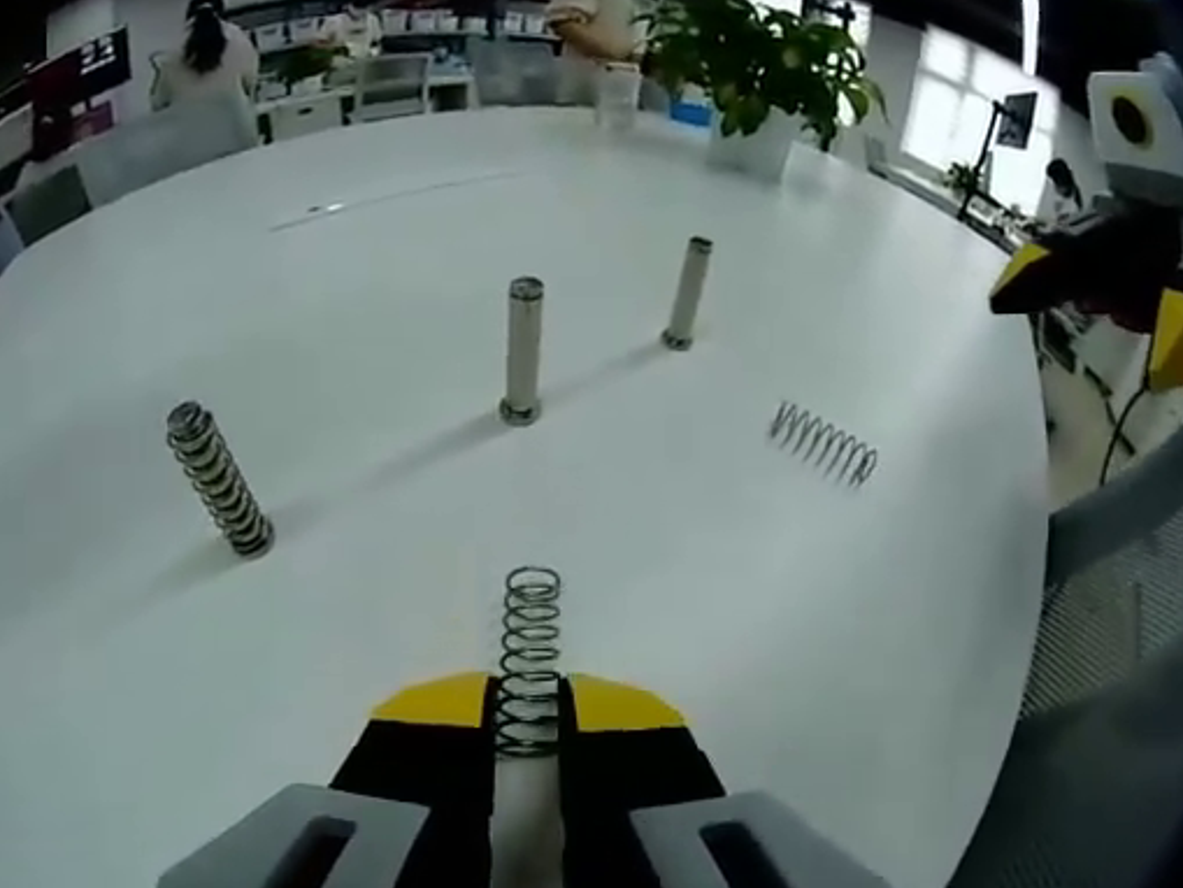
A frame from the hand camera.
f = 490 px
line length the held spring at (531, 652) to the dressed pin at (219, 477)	4 inches
